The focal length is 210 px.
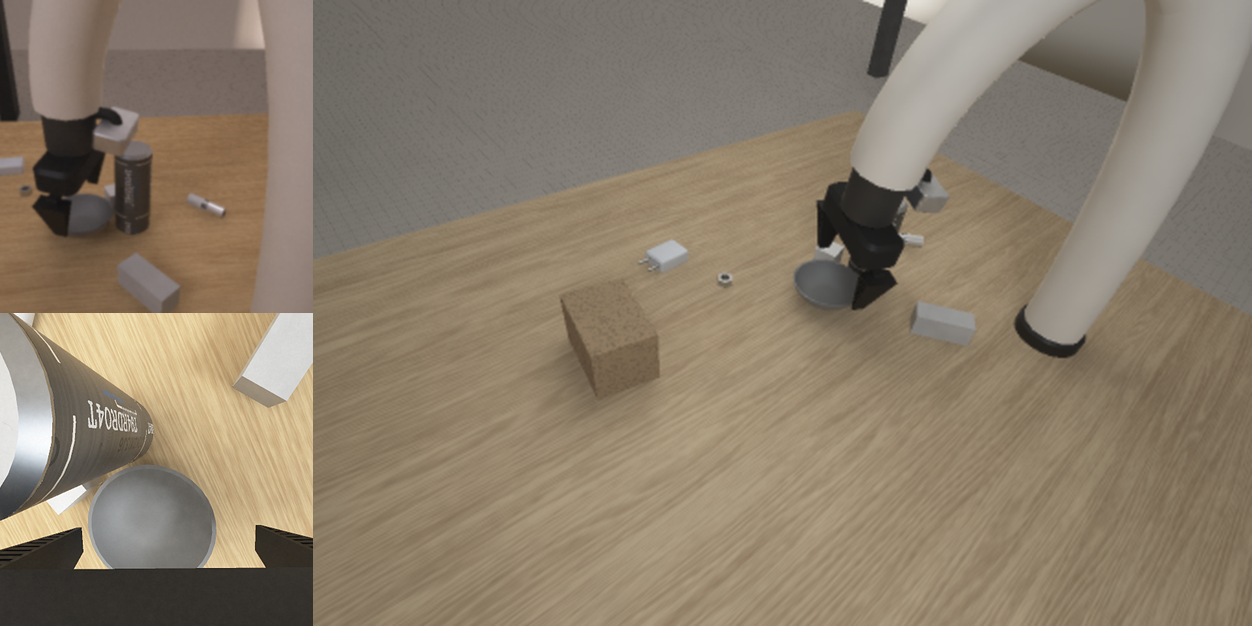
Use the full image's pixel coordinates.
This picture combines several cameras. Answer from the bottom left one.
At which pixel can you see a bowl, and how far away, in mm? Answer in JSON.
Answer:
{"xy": [151, 520], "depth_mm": 177}

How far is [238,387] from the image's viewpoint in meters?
0.148

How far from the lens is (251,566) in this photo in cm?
17.4

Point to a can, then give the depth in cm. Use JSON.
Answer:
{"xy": [30, 420], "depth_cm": 4.0}

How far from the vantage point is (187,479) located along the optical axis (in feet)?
0.467

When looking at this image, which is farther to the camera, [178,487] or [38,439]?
[178,487]

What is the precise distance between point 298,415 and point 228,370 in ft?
0.201

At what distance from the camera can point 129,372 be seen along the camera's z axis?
0.541 ft

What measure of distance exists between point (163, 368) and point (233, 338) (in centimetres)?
5.5

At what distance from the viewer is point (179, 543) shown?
17.3cm

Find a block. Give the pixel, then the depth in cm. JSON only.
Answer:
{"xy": [285, 355], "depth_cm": 12.1}

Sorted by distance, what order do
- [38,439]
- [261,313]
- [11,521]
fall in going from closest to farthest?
[38,439], [261,313], [11,521]

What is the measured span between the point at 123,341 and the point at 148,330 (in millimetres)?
21

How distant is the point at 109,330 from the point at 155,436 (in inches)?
3.52

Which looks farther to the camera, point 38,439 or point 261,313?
point 261,313

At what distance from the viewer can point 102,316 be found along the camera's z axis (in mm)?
161

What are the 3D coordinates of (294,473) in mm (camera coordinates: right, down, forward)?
(107, 3, 158)

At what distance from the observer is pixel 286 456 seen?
0.514 feet

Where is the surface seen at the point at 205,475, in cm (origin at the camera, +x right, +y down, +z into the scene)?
(4.0, 0.5, 16.8)

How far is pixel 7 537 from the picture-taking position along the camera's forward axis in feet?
0.677
